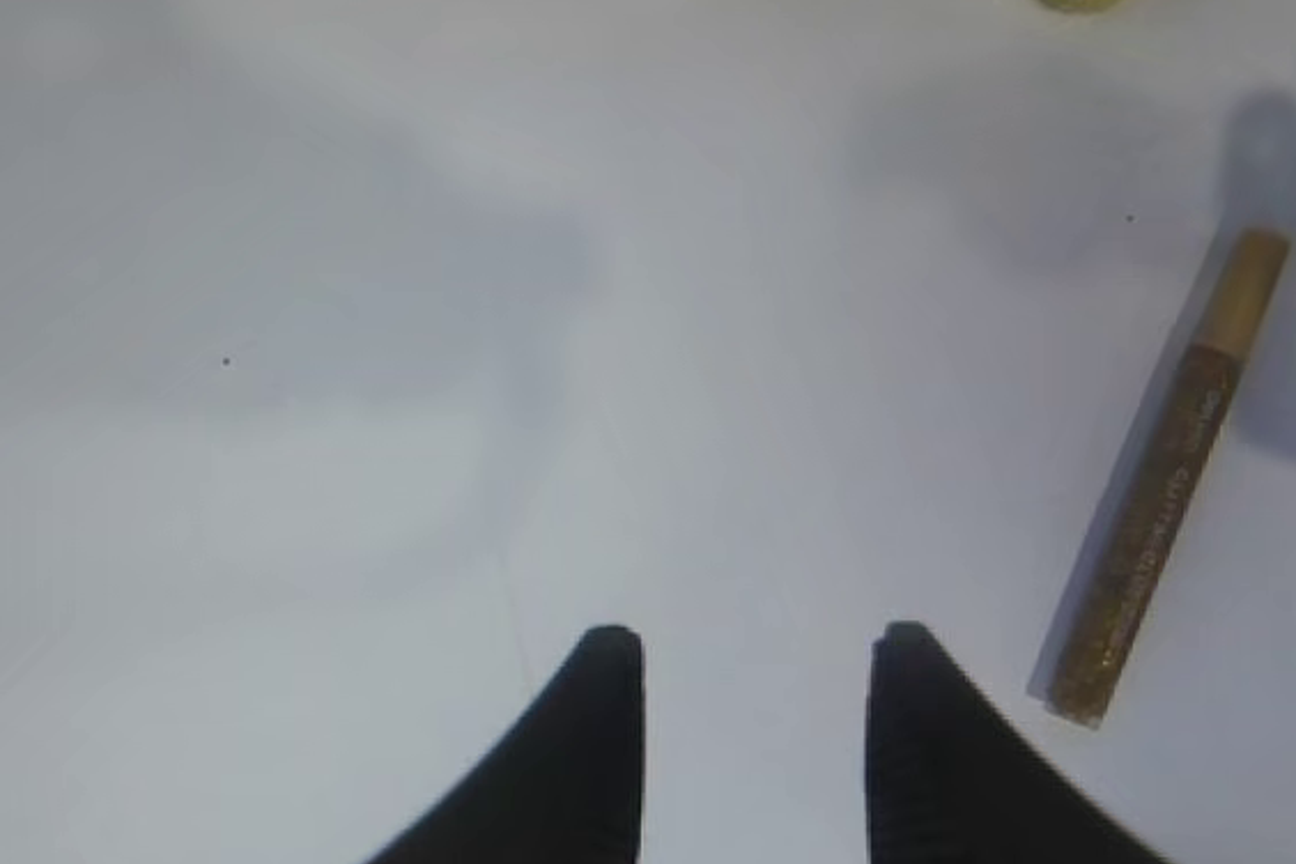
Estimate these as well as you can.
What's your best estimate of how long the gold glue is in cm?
Approx. 12.9 cm

